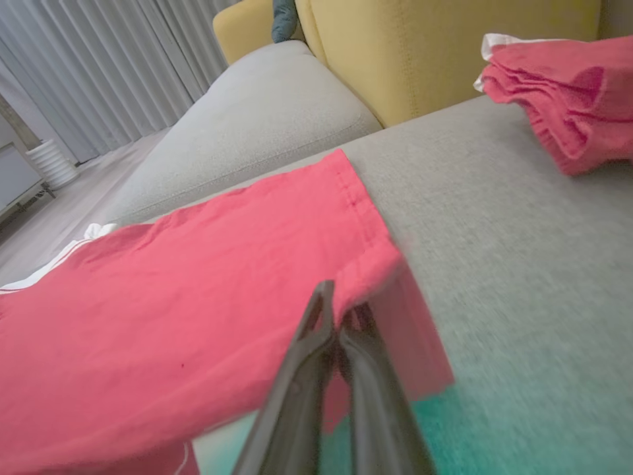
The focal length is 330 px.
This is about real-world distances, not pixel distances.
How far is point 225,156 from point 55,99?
3.924 meters

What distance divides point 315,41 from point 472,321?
171.3 cm

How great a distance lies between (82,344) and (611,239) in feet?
1.016

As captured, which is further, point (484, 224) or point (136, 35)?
point (136, 35)

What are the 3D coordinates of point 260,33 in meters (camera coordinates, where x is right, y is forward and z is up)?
(-0.400, 2.444, 1.458)

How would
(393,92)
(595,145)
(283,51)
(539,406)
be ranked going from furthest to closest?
(283,51)
(393,92)
(595,145)
(539,406)

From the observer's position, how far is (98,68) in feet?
10.855

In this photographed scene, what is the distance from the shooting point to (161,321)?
20.1 cm

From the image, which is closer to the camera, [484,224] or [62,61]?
[484,224]

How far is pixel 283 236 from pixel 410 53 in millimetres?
371

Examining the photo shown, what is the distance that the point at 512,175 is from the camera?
0.205 metres

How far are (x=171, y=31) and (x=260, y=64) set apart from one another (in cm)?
234.1

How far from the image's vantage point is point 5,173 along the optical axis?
247.3 centimetres

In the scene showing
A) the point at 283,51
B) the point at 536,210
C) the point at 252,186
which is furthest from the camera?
the point at 283,51

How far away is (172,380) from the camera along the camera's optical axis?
0.161 m

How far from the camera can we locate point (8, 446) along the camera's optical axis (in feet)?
0.539

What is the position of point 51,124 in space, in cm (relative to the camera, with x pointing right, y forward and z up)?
(-273.3, 349.4, 116.3)

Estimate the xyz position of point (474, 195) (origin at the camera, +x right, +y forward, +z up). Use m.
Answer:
(0.100, 0.202, 0.026)

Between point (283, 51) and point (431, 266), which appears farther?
point (283, 51)

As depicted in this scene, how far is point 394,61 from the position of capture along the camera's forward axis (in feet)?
1.577

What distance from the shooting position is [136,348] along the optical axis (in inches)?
7.42

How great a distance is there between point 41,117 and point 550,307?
4.480 meters

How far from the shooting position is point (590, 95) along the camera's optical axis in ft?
0.522
